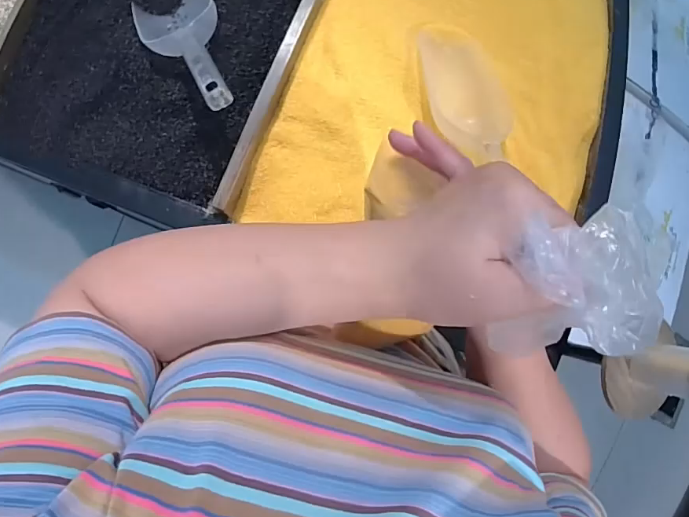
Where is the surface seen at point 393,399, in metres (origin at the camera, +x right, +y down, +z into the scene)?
(0.029, 0.076, 0.258)

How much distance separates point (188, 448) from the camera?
0.19 m

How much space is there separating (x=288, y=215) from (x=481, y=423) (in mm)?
333

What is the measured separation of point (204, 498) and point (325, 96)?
45.6 centimetres

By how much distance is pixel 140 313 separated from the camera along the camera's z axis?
0.25m

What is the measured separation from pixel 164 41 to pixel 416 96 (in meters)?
0.30

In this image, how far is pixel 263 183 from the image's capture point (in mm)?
526

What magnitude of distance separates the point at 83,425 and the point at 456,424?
7.74 inches

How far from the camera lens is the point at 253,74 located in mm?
535

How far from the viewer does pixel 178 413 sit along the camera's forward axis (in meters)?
0.21

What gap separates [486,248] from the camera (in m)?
0.20

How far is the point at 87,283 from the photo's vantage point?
0.856 ft

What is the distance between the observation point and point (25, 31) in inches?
19.48

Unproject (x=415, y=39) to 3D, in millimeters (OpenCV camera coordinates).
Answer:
(100, -265, 550)

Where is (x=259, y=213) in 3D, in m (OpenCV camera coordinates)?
(-0.094, -0.051, 0.536)

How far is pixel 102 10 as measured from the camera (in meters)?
0.52
